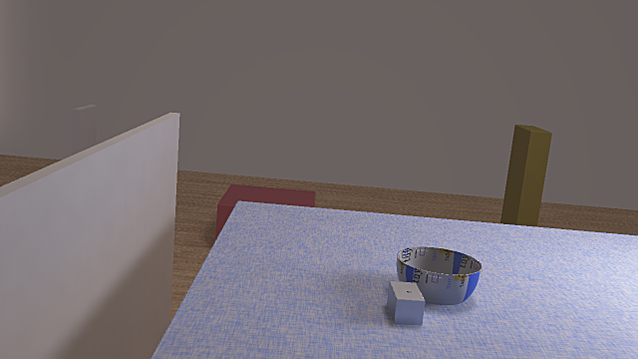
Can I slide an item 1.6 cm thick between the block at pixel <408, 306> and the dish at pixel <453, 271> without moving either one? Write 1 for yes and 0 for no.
0
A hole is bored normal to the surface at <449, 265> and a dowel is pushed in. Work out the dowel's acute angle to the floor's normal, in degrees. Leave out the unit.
76
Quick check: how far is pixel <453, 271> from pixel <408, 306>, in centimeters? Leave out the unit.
20.1
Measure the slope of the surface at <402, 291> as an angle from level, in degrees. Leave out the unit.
0
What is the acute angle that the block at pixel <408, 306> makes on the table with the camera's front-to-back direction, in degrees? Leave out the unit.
3
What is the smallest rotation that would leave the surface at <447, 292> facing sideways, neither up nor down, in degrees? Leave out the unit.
17
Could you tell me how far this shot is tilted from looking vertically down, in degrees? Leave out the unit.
78
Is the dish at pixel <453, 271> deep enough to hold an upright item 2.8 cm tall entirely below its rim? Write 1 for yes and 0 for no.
1
